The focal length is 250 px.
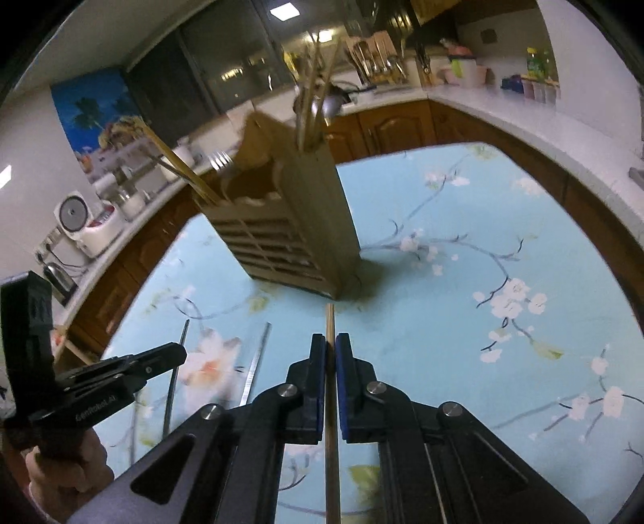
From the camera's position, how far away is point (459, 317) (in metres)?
0.179

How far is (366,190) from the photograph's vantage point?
379 mm

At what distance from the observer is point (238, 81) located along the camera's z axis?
138.9 centimetres

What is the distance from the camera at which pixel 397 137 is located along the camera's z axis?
1.039m

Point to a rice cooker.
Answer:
(86, 222)

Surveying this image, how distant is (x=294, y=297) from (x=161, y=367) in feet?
0.505

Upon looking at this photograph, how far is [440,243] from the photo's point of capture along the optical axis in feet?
0.797

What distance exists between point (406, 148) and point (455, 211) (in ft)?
3.297

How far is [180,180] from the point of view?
1327 mm

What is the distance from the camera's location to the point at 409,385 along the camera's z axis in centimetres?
15.8

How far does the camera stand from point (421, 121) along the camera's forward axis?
3.138 feet

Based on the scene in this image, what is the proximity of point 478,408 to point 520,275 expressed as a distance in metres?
0.129

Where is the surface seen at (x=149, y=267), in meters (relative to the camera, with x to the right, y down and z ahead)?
(-0.877, -0.048, 0.995)

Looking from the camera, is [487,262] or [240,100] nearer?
[487,262]

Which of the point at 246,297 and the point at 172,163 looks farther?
the point at 246,297

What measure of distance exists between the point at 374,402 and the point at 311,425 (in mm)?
21

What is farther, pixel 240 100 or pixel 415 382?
pixel 240 100

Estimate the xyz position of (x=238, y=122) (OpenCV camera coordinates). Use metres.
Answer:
(-0.654, -1.135, 1.493)

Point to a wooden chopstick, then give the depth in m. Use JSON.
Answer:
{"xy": [330, 322], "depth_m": 0.138}
